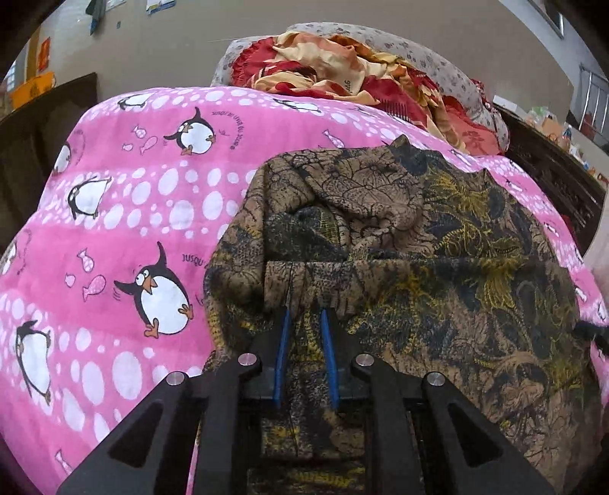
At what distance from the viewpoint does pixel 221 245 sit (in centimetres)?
12.4

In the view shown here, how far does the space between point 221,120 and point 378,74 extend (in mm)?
621

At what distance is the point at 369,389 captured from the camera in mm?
64

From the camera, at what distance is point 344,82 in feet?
1.647

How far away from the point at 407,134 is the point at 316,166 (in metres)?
0.166

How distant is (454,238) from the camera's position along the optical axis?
6.21 inches

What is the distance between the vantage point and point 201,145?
163 millimetres

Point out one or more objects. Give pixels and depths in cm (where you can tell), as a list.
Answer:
- grey flowered pillow [430,61]
- pink penguin bedsheet [133,198]: 13.9 cm

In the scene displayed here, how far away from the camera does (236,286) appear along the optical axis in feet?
0.362

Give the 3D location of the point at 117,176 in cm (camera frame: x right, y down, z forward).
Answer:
(-16.1, -6.8, 14.5)

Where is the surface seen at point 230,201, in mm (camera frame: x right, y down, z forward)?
(-52, -37, 155)

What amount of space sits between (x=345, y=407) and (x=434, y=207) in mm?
175

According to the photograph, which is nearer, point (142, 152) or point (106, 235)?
point (106, 235)

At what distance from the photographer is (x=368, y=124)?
225mm

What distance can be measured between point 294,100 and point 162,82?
116.4 centimetres

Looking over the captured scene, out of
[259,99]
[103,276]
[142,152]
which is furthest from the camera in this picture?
[259,99]

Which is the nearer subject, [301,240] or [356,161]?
[301,240]

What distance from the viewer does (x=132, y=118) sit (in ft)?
0.519
